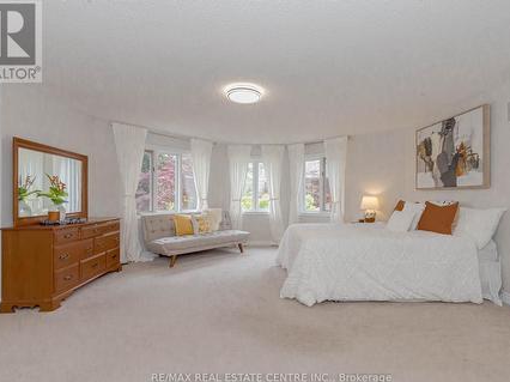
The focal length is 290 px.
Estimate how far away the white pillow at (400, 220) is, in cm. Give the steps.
Opposite edges: (387, 221), (412, 221)
Real size ≈ 32.8 cm
Size in pixels = 412 − 387 = 25 px
Distance from the camera = focal length × real size ÷ size in pixels = 290 × 32.8 ÷ 25 = 380.5 cm
